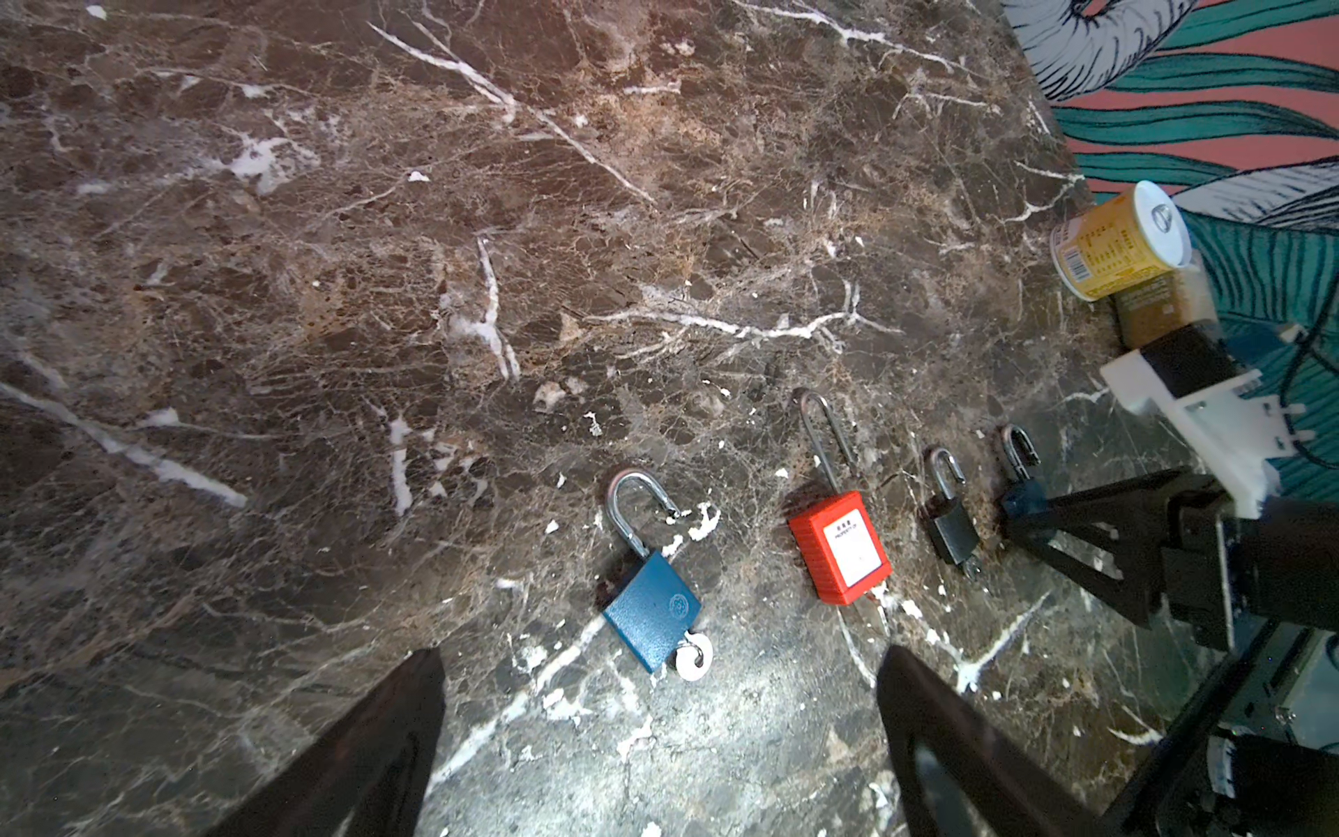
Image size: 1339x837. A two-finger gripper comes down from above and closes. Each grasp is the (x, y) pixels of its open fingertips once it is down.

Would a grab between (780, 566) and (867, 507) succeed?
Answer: Yes

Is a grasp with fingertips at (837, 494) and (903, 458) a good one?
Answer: No

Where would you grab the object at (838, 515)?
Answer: [[782, 589], [873, 508]]

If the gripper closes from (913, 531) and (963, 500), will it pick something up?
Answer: Yes

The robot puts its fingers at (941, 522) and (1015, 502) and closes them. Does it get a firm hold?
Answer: No

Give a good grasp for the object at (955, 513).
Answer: [[906, 492], [983, 566]]

